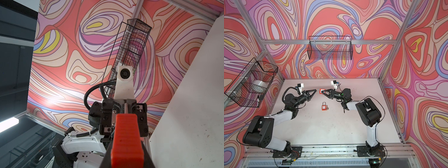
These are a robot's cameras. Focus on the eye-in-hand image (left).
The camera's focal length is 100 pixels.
Input: In the image from the wrist camera, what shift lines the gripper up on the orange plastic padlock seen at (127, 139)?
Output: 0.1 in right and 1.0 in up, then it's aligned.
